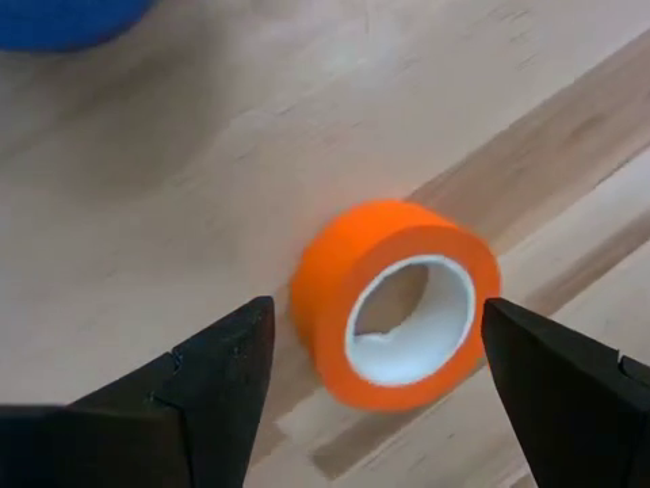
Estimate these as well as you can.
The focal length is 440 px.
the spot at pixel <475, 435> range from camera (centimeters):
19.5
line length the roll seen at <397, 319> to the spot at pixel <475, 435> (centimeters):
8.5
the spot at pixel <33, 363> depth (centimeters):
11.6
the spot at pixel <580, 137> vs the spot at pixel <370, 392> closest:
spot at pixel <370, 392>
